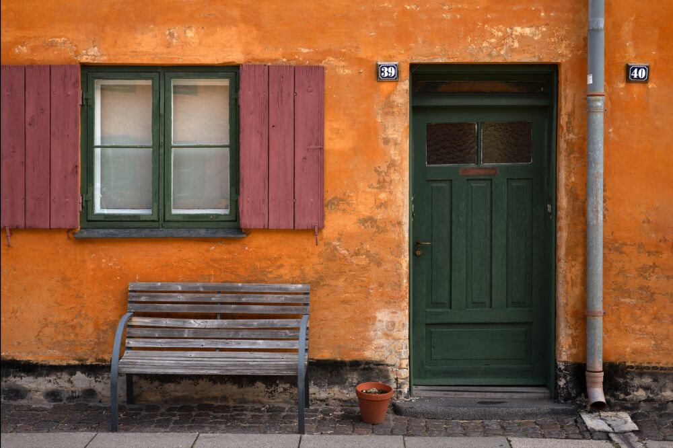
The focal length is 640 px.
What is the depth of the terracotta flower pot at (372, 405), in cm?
468.0
